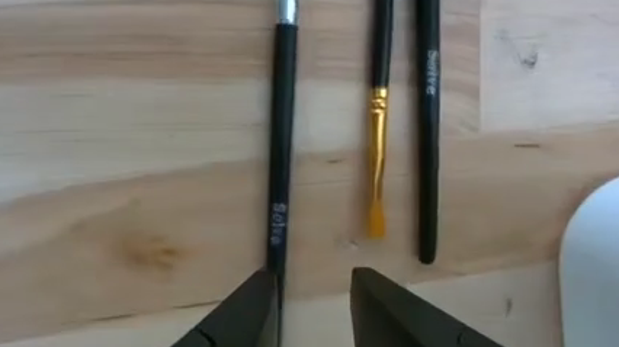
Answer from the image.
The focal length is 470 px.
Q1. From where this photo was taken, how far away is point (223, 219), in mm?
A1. The depth is 128 mm.

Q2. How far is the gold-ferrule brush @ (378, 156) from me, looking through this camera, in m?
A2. Estimated at 0.133 m.

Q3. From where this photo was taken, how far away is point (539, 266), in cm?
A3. Roughly 15.1 cm.

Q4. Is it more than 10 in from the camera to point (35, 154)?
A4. nope

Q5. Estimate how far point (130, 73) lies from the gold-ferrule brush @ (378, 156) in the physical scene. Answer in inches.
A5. Looks like 2.7 in.

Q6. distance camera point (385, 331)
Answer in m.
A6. 0.083 m or so.

